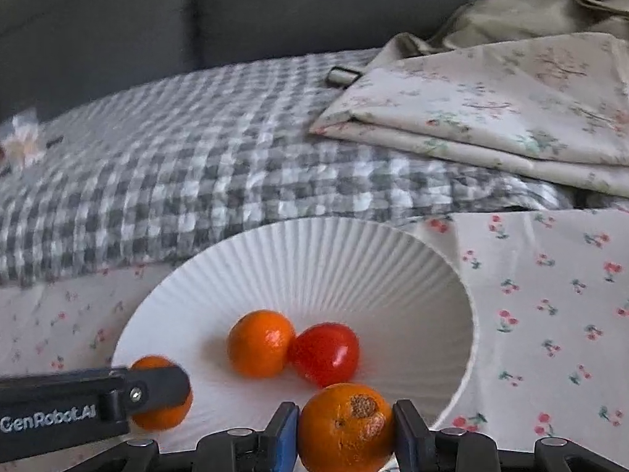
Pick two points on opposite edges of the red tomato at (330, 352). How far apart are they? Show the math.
True size ≈ 4.0 cm
Opposite edges: (290, 363), (359, 346)
Apparent size = √((359 − 290)² + (363 − 346)²) = 71 px
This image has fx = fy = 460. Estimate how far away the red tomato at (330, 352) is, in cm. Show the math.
Depth = focal length × true size ÷ apparent size = 460 × 4.0 ÷ 71 = 25.9 cm
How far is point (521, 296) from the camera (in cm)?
29.3
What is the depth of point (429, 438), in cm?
10.1
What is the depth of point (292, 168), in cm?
38.3
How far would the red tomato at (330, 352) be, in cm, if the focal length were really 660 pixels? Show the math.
Depth = focal length × true size ÷ apparent size = 660 × 4.0 ÷ 71 = 37.2 cm
